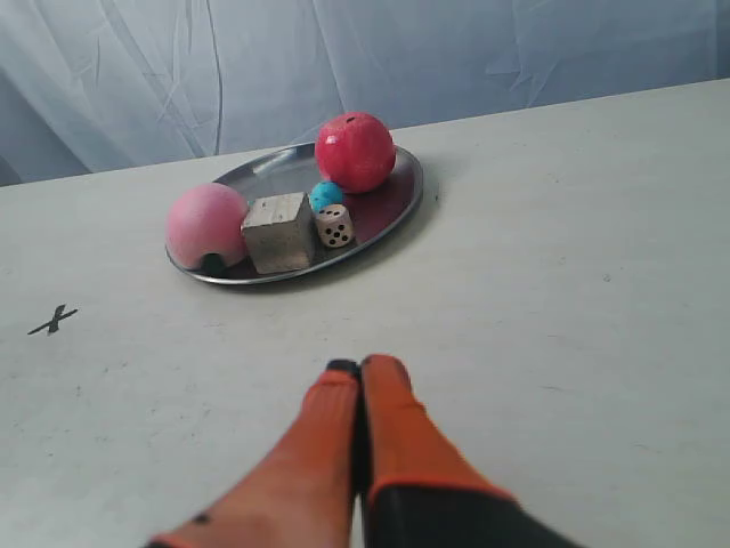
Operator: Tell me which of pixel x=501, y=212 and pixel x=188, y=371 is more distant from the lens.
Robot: pixel x=501, y=212
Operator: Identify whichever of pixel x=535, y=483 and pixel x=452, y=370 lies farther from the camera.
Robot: pixel x=452, y=370
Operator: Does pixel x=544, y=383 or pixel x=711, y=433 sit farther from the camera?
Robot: pixel x=544, y=383
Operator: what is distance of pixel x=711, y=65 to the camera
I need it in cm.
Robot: 68.4
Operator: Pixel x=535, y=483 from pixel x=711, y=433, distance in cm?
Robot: 9.0
